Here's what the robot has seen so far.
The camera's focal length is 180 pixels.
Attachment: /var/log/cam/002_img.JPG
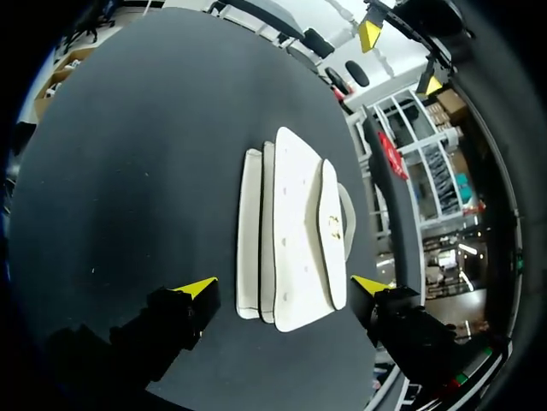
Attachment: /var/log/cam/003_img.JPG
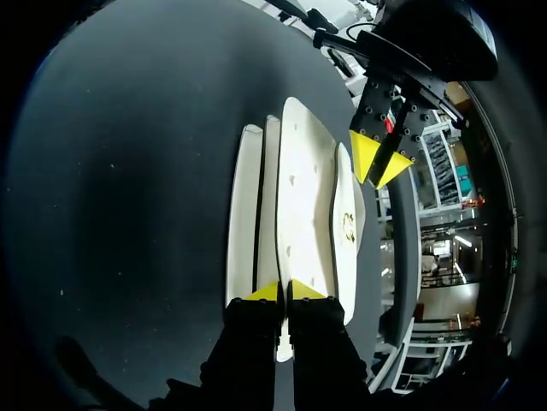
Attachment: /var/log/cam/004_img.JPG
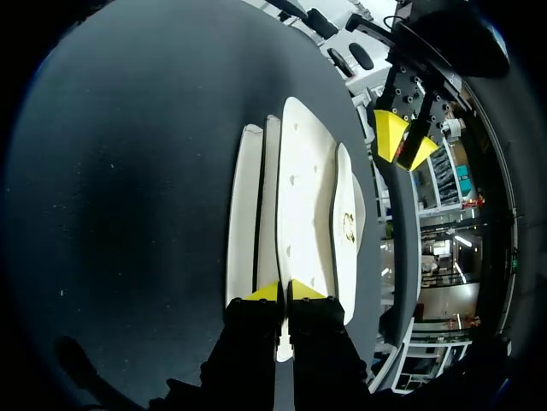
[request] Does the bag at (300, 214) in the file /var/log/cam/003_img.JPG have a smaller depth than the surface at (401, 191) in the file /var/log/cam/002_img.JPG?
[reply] Yep
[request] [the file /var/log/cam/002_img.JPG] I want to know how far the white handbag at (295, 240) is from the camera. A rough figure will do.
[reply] 16 cm
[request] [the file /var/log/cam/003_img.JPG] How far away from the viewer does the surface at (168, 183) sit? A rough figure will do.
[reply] 11 cm
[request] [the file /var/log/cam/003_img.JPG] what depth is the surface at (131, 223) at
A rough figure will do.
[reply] 9 cm
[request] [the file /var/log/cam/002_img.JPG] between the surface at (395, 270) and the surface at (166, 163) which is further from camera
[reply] The surface at (395, 270)
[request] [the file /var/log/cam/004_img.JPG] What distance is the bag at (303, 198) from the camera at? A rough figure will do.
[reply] 13 cm
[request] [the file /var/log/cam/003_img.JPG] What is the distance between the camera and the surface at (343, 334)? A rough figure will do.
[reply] 6 cm
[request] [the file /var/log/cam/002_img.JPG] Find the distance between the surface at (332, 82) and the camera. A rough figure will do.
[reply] 121 cm
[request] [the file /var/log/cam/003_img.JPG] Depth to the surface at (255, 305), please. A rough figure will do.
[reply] 7 cm
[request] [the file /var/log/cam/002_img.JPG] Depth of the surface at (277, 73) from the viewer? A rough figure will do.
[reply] 34 cm
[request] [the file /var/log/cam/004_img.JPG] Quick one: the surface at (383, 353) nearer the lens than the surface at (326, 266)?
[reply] Nope
